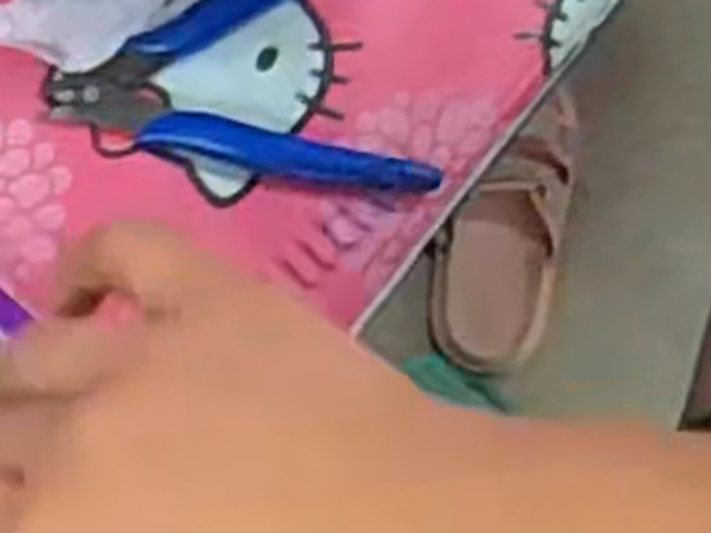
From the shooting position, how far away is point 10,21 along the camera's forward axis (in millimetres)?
432

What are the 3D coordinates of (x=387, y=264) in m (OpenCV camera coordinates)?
(0.010, -0.001, 0.444)

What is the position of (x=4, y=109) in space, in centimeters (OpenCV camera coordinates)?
(-11.1, -4.9, 44.0)

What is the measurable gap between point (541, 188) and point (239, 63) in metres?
0.687

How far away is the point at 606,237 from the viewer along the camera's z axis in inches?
48.61

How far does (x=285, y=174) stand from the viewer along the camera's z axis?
1.443ft

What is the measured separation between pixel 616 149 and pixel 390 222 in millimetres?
812

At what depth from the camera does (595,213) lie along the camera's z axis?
123.7 cm

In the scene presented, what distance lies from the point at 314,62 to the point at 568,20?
8.0 centimetres

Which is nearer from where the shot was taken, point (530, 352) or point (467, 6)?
point (467, 6)

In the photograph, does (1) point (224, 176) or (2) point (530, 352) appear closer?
(1) point (224, 176)

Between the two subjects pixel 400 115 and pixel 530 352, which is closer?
pixel 400 115

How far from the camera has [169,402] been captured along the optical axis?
0.272 metres

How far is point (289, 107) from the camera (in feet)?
1.445

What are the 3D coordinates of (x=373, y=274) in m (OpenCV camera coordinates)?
(0.006, 0.002, 0.444)

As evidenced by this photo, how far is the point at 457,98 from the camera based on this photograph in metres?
0.441

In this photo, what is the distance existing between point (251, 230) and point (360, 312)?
0.140ft

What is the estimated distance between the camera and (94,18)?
43.4 centimetres

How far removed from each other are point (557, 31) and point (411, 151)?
5.9cm

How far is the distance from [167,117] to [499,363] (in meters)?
0.727

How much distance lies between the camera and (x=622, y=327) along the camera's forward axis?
1231 mm
